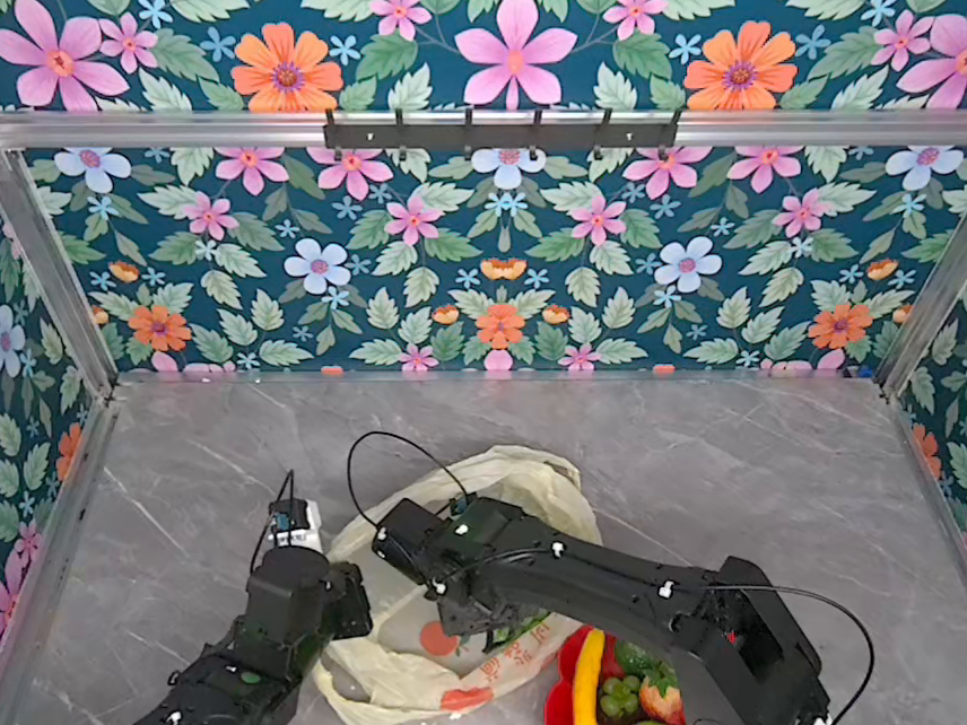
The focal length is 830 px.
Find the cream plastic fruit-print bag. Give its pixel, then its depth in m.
(411, 667), 0.877 m
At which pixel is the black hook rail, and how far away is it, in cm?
(342, 138), 94.4 cm
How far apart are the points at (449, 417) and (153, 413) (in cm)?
43.2
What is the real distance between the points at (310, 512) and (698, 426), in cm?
61.7
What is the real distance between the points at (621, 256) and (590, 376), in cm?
20.8
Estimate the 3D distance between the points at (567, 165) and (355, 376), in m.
0.445
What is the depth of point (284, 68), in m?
0.909
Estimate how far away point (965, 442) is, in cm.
111.4
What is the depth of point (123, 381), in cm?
125.7
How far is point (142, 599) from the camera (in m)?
1.002
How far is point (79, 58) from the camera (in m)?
0.898
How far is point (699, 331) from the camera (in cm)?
121.7
